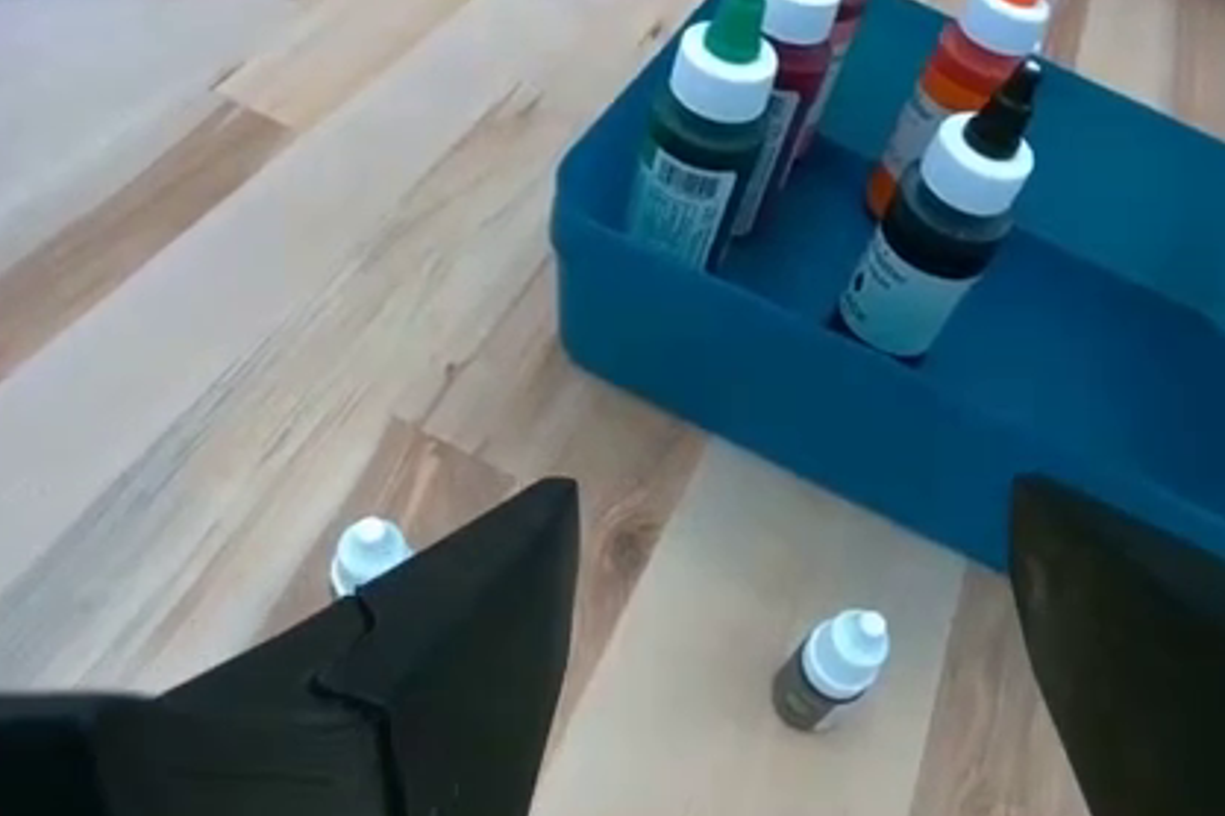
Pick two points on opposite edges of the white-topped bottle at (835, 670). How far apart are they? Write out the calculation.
Real span ≈ 1.9 cm
Edge pixels: (804, 639), (863, 698)
Span in the image = √((863 - 804)² + (698 - 639)²) = 83 px
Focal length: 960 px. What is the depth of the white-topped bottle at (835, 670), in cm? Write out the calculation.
Distance = focal length × real span / span in the image = 960 × 1.9 / 83 = 22.0 cm
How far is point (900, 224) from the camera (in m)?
0.28
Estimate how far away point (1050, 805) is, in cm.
25.5
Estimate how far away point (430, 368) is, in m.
0.29
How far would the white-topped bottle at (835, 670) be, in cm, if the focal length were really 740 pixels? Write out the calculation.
Distance = focal length × real span / span in the image = 740 × 1.9 / 83 = 16.9 cm
